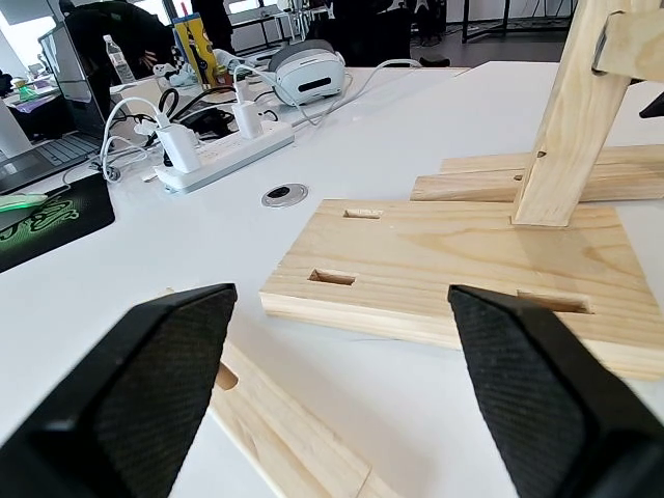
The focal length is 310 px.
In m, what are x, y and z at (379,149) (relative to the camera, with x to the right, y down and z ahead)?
(0.059, -0.178, 0.455)

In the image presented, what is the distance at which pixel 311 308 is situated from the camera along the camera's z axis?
0.222m

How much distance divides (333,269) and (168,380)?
0.176 meters

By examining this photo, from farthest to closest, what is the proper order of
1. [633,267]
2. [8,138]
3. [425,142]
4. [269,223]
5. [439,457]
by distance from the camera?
[8,138] → [425,142] → [269,223] → [633,267] → [439,457]

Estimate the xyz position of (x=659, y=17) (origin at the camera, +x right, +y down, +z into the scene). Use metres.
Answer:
(0.140, -0.112, 0.130)

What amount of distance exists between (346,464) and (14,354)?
310 mm

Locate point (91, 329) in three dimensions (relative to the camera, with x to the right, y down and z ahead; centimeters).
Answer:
(-21.5, 5.0, 27.4)

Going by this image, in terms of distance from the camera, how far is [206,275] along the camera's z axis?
0.994ft

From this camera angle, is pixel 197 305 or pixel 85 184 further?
pixel 85 184

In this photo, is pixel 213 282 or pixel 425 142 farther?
pixel 425 142

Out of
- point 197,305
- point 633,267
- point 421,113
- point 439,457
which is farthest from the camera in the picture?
point 421,113

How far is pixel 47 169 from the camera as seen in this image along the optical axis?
0.667 metres

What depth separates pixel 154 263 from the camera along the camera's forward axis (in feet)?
1.103

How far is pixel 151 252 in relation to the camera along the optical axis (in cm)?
35.4

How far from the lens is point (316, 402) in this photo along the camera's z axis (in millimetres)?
187

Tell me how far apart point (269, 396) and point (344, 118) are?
1.813 feet

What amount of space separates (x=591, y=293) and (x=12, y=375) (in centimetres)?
42.0

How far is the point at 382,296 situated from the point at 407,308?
20mm

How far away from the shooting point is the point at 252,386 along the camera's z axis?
175 mm

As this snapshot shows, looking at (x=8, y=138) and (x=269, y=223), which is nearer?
(x=269, y=223)

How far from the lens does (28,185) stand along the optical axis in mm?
635

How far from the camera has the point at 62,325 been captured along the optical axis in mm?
284

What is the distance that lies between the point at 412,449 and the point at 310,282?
0.122 meters
